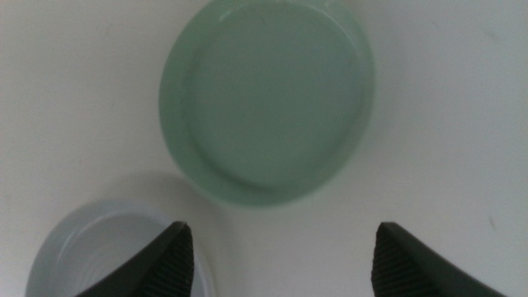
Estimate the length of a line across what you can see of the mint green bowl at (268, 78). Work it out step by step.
Actual size ≈ 18.3 cm
Edge pixels: (159, 103), (371, 103)
Size in the image = 371 - 159 = 212 px
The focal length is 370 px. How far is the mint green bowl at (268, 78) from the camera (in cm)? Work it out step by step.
Depth = focal length · actual size / size in the image = 370 · 18.3 / 212 = 31.9 cm
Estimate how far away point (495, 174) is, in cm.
25.7
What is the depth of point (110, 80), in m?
0.377
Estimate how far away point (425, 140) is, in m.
0.274
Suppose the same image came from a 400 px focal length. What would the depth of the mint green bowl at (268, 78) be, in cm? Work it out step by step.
Depth = focal length · actual size / size in the image = 400 · 18.3 / 212 = 34.5 cm
